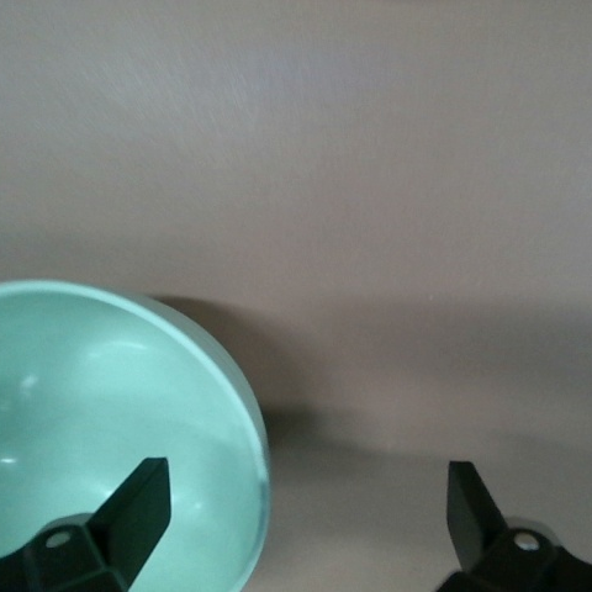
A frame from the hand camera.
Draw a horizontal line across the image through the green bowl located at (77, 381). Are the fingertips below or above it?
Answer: below
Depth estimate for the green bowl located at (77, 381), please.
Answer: 20.0 centimeters
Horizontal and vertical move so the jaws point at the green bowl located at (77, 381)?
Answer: 10.2 centimeters to the left and 2.0 centimeters up
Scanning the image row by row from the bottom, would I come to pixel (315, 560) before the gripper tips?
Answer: yes
